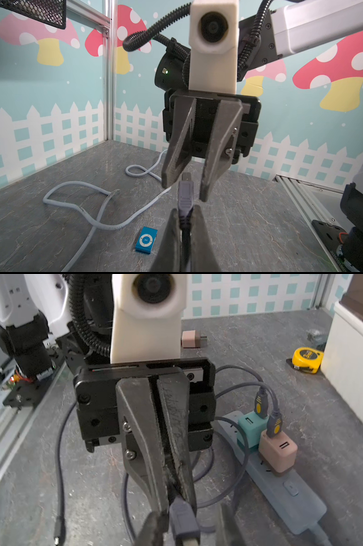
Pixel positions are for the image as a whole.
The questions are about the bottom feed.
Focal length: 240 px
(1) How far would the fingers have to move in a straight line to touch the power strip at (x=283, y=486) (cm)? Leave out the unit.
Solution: 24.0
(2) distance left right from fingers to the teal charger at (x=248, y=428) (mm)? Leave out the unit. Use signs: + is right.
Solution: +81
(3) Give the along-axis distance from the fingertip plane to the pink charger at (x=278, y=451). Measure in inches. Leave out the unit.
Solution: 6.3
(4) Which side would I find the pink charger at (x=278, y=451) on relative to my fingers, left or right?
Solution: right
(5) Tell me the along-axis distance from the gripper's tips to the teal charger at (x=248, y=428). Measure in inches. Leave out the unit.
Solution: 7.7
